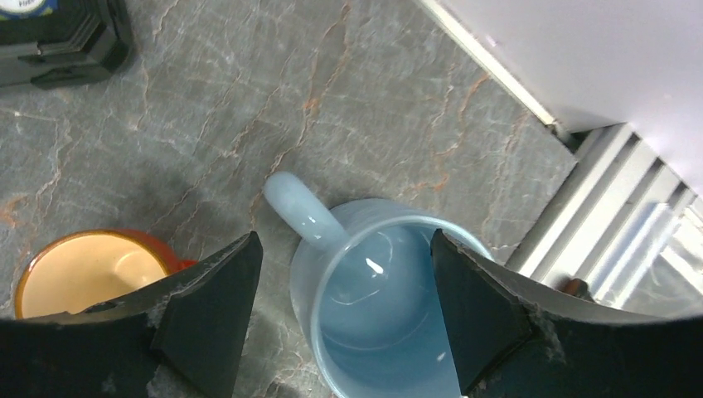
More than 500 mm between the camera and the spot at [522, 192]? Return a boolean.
false
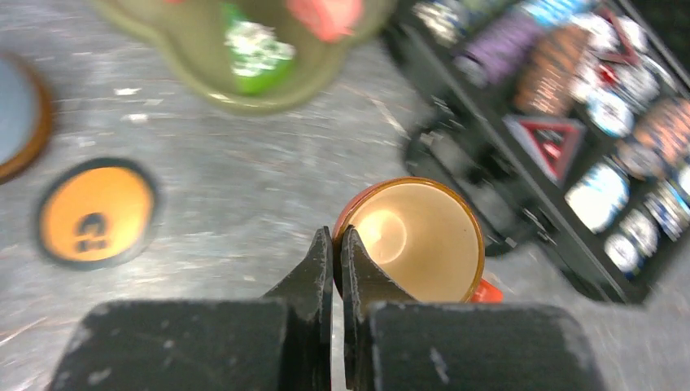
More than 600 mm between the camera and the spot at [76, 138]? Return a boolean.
false
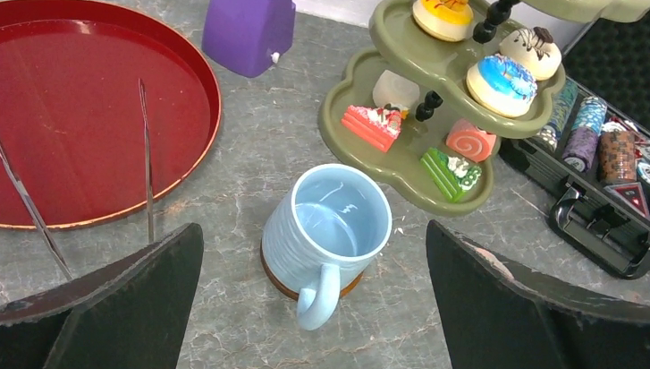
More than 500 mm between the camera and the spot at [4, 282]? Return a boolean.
false
